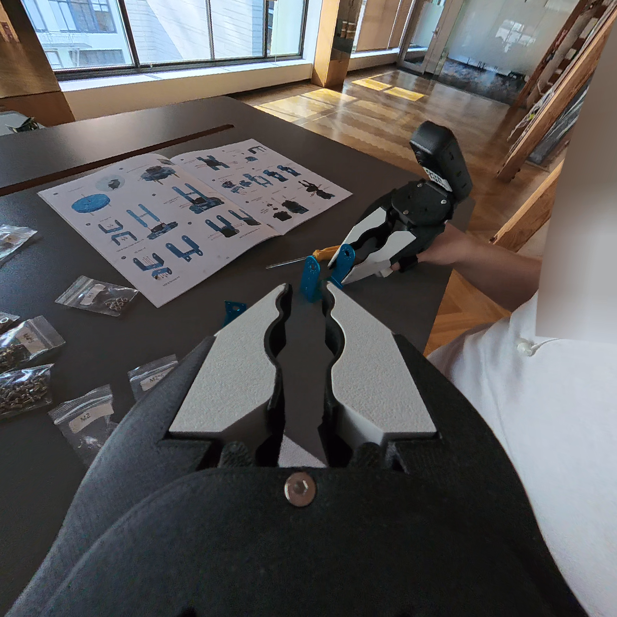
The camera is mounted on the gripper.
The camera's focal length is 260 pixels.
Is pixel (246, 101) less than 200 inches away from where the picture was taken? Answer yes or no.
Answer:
Yes
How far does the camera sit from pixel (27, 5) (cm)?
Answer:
Approximately 218.2 centimeters
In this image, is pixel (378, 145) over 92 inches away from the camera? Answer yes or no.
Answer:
Yes
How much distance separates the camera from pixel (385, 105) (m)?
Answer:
Approximately 4.998 meters
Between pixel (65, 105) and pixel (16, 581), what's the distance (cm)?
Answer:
Approximately 332.9 centimeters
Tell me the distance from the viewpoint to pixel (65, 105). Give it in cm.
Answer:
Approximately 217.5 centimeters
